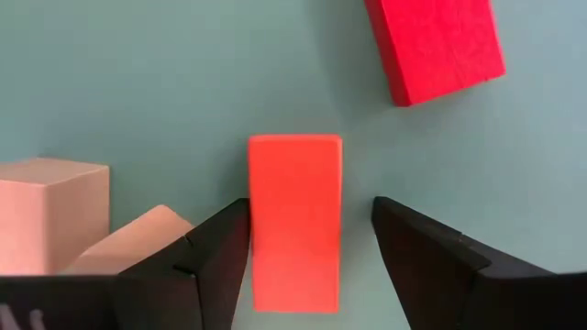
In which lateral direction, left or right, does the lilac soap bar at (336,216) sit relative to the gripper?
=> no lilac soap bar visible
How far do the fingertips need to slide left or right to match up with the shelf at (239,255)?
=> not in the image
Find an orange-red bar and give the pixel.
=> (295,220)
